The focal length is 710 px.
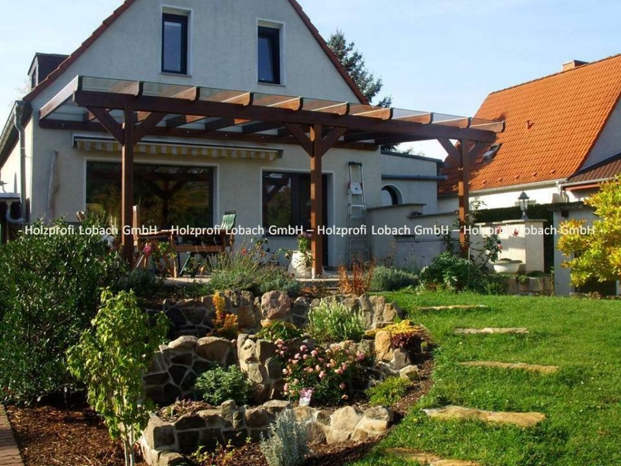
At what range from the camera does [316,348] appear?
8852 mm

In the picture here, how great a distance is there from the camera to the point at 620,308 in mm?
10523

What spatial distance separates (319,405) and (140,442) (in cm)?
203

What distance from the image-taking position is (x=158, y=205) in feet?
53.6

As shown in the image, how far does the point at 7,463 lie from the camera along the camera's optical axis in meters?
6.98

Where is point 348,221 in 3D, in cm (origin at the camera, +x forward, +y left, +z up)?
(1812, -97, 31)

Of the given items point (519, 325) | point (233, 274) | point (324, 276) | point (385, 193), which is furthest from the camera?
point (385, 193)

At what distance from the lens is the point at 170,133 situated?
15844mm

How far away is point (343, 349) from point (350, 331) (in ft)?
3.20

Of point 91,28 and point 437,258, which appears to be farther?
point 91,28

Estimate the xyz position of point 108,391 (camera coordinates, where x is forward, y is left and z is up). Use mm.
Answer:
(6527, 1860, -1455)

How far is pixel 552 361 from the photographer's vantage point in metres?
7.56

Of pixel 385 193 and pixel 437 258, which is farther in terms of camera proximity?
pixel 385 193

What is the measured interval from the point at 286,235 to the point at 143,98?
6373mm

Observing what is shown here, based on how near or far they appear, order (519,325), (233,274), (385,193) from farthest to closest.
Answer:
1. (385,193)
2. (233,274)
3. (519,325)

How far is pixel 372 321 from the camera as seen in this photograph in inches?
406

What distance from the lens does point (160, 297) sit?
36.0ft

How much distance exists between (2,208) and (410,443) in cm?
1219

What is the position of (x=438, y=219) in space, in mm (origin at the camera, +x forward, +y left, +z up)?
(16234, -2923, 318)

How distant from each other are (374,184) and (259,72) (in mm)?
4141

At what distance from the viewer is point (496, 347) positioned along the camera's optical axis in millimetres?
8273

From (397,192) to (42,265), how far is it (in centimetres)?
1452

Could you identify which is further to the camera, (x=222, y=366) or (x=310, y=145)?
(x=310, y=145)
